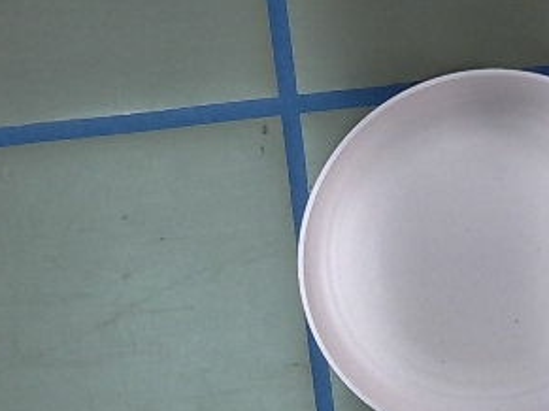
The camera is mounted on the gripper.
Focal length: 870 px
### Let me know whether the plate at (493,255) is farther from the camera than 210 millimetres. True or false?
True.

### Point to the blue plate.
No blue plate visible.

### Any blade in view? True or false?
False.

